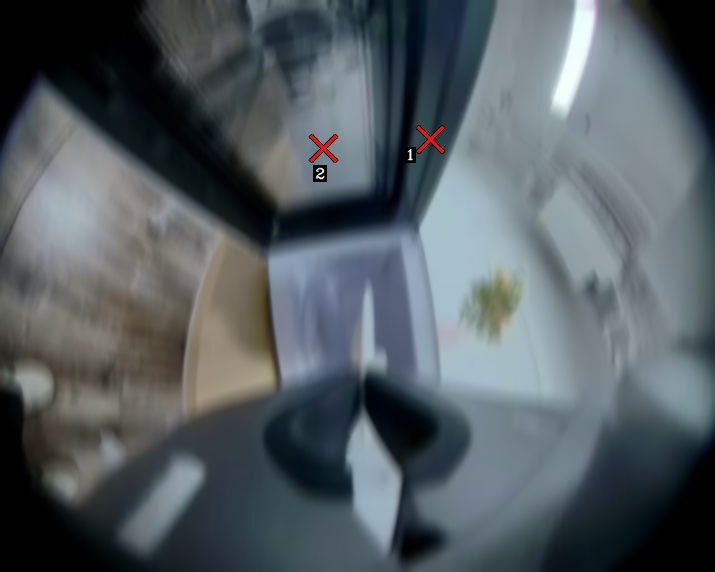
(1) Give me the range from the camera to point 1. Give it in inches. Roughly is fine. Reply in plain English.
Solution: I'd say 4 inches.
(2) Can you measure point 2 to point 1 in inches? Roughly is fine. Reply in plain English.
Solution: Just about 3 inches.
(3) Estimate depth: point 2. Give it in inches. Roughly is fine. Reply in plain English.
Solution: Approximately 4 inches.
